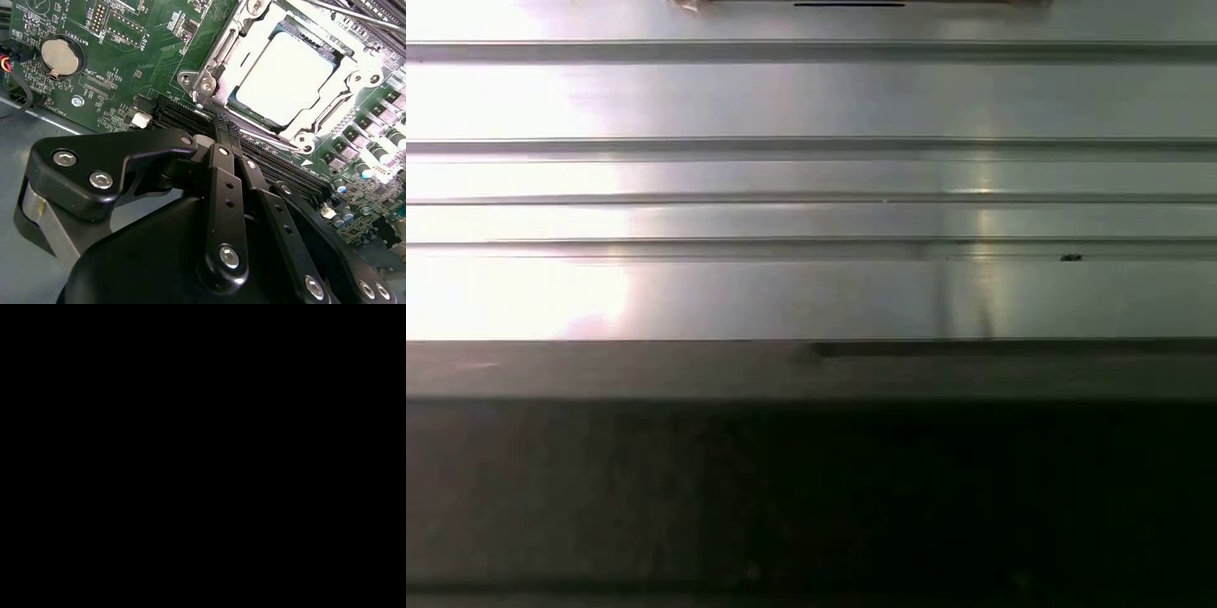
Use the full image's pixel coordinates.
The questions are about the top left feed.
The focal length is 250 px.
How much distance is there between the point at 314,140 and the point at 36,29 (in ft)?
0.59

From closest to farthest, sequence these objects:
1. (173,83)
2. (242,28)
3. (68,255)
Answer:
(68,255) → (242,28) → (173,83)

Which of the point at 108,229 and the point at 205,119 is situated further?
the point at 205,119

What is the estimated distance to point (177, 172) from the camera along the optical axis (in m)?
0.11

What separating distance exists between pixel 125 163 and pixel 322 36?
0.12 meters

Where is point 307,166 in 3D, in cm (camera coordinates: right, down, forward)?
(7.6, 1.2, 18.0)

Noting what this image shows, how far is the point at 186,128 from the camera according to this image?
0.529 feet

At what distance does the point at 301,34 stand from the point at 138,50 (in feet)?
0.29

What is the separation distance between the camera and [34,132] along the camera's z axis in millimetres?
147

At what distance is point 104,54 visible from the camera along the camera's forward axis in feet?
0.46

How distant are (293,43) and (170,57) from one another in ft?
0.22

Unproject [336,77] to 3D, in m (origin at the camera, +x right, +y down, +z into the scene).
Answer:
(0.074, -0.040, 0.137)

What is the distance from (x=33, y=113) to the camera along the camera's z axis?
154mm

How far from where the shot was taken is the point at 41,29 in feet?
0.44

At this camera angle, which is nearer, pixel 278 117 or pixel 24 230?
pixel 24 230

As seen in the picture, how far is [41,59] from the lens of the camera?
0.14 metres

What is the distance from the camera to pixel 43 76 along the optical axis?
15.0 centimetres
